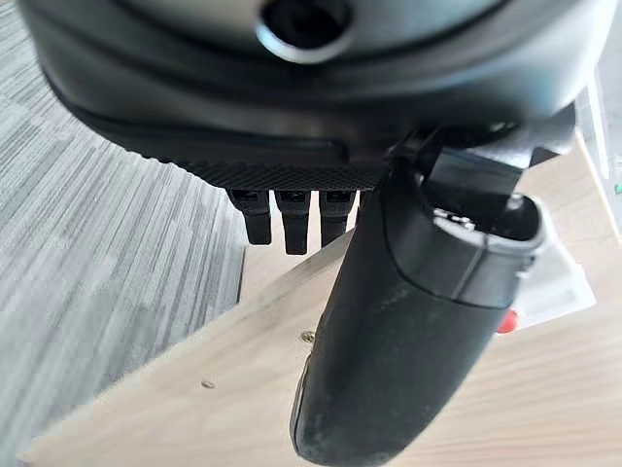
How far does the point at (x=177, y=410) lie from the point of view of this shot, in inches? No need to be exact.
9 inches
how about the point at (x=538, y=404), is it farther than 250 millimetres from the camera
no
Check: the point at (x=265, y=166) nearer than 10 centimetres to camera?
yes
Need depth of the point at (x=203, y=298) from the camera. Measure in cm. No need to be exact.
91 centimetres
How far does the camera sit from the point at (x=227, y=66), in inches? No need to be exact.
2 inches
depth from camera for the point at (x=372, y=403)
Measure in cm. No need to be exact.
7 centimetres
